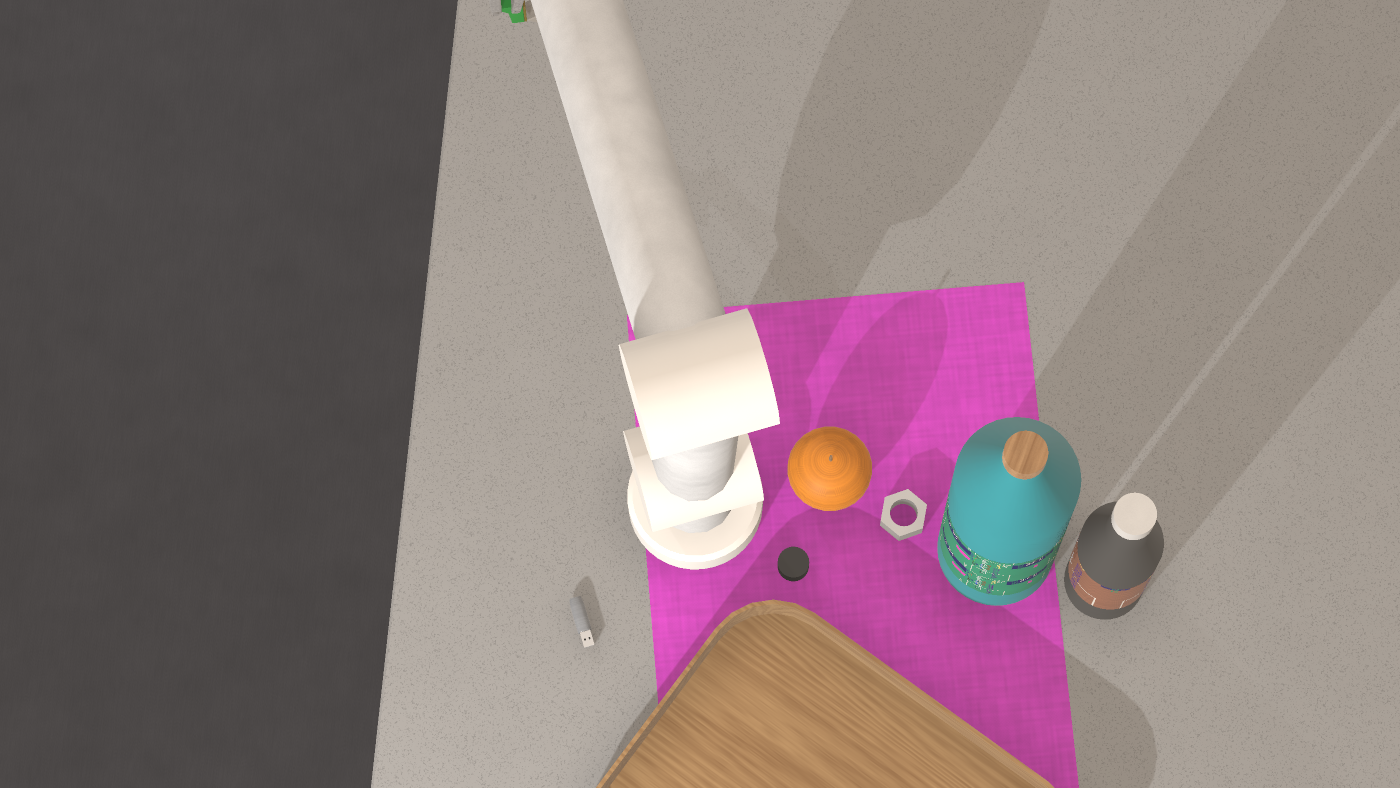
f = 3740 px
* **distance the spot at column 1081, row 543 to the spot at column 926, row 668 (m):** 0.2
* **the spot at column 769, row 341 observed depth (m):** 2.9
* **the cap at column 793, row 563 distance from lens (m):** 2.8
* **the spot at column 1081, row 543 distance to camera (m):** 2.7
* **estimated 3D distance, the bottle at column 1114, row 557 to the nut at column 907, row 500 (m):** 0.2
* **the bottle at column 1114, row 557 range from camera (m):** 2.6
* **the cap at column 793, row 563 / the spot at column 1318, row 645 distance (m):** 0.4
